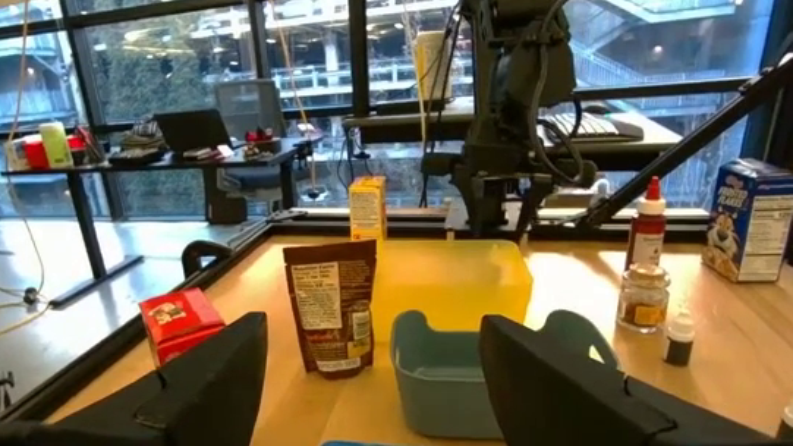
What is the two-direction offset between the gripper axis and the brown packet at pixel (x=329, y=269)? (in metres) 0.011 metres left, 0.096 metres down
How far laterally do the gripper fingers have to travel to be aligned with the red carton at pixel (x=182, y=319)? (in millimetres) 101 millimetres left
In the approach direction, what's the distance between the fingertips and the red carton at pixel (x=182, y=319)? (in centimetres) About 16.4 centimetres
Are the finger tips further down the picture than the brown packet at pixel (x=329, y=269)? Yes
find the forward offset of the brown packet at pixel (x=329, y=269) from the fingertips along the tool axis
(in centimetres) About 27.7 centimetres
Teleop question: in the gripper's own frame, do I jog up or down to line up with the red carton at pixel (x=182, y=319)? Down
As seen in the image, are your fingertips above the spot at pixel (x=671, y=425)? Yes
